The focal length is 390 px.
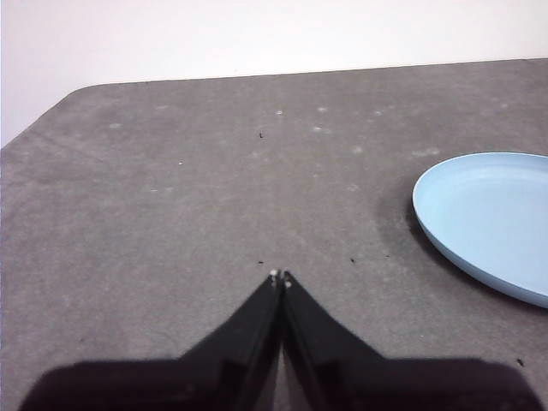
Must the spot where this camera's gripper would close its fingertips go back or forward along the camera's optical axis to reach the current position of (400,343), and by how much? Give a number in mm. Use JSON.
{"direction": "forward", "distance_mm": 107}

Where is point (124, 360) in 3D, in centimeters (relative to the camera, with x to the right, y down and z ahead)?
(-9.5, 9.4, 23.8)

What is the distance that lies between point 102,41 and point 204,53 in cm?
17.8

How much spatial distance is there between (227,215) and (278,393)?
179 millimetres

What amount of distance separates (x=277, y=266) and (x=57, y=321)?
15.6cm

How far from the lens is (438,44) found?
2.406ft

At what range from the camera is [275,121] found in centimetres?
54.8

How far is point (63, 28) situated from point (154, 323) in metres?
0.640

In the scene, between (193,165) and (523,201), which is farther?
(193,165)

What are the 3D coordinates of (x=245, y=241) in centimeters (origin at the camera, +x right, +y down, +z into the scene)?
(-3.0, 3.0, 32.7)

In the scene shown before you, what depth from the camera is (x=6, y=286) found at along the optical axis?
295 millimetres

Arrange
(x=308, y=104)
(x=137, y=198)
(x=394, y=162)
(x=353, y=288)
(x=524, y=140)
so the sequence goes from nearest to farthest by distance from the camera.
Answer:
(x=353, y=288) → (x=137, y=198) → (x=394, y=162) → (x=524, y=140) → (x=308, y=104)

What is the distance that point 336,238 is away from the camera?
0.327 metres

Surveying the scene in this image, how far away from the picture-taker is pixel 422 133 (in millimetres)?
496

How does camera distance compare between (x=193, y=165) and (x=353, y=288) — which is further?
(x=193, y=165)

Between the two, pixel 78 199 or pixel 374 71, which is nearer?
pixel 78 199

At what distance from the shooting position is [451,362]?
57mm

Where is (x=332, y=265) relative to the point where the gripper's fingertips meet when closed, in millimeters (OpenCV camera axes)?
(40, 19, 166)

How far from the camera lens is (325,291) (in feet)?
0.910

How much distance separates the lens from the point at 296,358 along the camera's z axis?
92mm

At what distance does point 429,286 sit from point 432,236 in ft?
0.119

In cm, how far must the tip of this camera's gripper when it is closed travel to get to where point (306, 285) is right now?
15.5

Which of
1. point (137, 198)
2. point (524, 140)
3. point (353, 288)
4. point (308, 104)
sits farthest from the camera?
point (308, 104)

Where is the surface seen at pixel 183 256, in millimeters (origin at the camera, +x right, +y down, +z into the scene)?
(-78, 41, 315)

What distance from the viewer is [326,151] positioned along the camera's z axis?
0.462 m

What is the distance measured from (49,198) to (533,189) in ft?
1.551

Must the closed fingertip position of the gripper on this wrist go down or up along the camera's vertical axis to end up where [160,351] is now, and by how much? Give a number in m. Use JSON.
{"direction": "down", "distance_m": 0.063}
